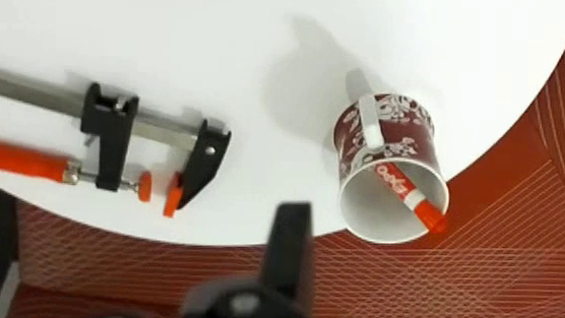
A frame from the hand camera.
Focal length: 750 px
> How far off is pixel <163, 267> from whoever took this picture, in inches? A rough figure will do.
47 inches.
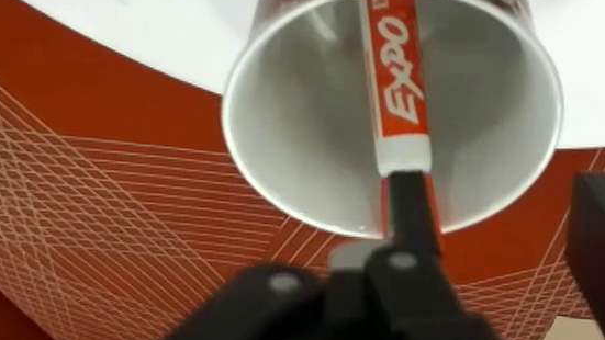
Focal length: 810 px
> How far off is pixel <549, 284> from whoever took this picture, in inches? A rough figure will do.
35 inches.
